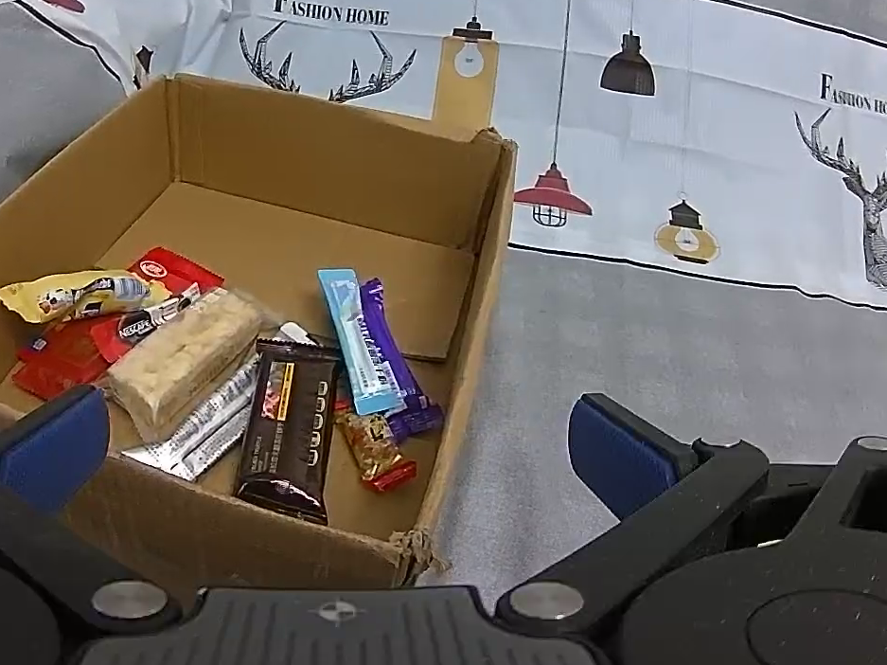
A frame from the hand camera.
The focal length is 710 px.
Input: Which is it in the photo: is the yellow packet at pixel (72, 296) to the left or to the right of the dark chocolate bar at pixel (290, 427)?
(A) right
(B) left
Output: B
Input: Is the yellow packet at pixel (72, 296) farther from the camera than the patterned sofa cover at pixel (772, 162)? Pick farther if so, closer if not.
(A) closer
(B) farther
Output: A
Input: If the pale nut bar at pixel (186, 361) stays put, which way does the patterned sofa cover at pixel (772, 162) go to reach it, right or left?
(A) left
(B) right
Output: A
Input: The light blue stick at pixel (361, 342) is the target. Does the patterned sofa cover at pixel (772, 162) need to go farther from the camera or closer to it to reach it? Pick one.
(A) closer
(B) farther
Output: A
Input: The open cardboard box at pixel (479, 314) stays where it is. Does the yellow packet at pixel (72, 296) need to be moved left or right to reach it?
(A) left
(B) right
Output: B
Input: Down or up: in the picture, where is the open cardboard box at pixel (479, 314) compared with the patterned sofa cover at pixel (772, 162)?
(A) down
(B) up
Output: A
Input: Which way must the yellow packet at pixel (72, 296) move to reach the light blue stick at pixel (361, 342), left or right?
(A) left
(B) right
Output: B
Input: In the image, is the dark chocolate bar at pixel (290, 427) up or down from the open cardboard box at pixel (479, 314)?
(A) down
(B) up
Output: A
